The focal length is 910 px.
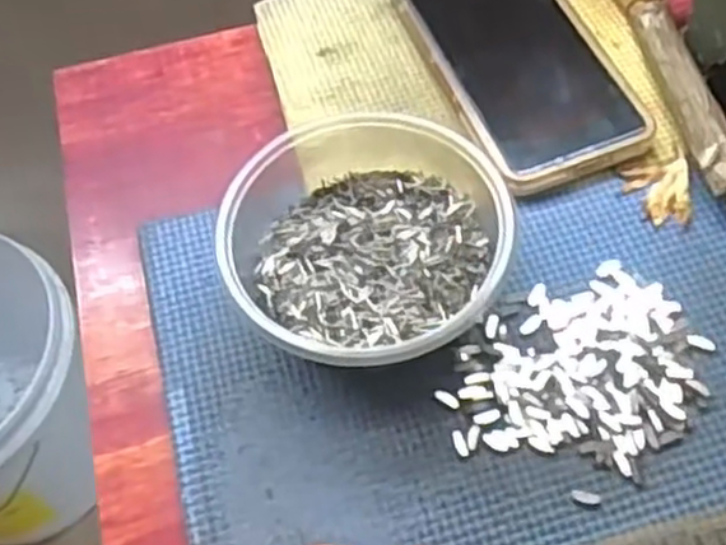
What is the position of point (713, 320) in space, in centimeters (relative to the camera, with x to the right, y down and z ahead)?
(14.2, 1.9, 37.0)

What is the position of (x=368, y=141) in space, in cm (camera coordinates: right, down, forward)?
(0.2, -5.7, 39.5)

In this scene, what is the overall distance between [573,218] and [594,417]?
9.5 centimetres

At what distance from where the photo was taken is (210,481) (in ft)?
1.156

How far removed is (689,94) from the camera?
412 mm

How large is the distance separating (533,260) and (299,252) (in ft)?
0.326

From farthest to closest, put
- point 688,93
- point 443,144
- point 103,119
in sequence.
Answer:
point 103,119
point 688,93
point 443,144

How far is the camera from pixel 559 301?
37.8 cm

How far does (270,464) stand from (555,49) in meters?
0.241

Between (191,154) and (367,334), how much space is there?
160 mm

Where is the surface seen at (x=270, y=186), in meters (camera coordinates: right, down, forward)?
(-0.043, -0.040, 0.419)

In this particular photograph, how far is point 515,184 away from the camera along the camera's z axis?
404mm

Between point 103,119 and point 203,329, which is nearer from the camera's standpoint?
point 203,329

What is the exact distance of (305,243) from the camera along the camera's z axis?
0.387 metres

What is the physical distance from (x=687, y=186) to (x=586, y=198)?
0.043 metres

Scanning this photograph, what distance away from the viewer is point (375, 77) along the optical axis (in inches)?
18.05

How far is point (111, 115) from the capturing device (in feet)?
1.553

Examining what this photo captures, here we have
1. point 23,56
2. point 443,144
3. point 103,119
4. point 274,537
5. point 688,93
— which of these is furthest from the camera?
point 23,56

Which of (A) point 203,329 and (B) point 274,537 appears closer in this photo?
(B) point 274,537

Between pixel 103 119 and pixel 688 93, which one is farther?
pixel 103 119

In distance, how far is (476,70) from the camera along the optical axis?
1.443 feet

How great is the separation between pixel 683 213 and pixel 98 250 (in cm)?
26.5

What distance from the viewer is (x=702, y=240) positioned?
39.0cm
